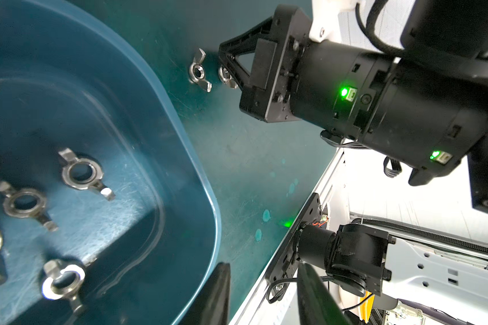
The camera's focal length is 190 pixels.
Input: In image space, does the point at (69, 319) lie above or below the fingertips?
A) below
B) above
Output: A) below
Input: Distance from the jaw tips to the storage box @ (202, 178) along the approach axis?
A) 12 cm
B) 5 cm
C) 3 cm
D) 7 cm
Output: B) 5 cm
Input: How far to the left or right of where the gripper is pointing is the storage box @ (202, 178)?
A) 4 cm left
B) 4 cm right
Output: A) 4 cm left
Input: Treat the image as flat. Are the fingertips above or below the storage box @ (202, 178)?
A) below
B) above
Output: A) below
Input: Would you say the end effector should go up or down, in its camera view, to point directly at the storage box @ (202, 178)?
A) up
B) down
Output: A) up
